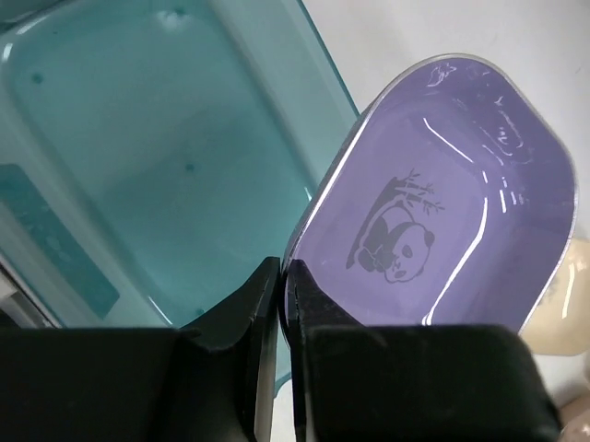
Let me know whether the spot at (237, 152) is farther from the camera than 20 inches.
No
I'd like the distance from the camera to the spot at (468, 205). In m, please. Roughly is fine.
Approx. 0.19 meters
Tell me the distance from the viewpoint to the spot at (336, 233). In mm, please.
Approx. 166 millimeters
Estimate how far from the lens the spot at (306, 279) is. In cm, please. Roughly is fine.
Approx. 12 centimeters
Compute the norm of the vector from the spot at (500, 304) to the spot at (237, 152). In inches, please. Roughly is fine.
Approx. 10 inches
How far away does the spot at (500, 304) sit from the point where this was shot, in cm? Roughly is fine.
Approx. 19 centimeters
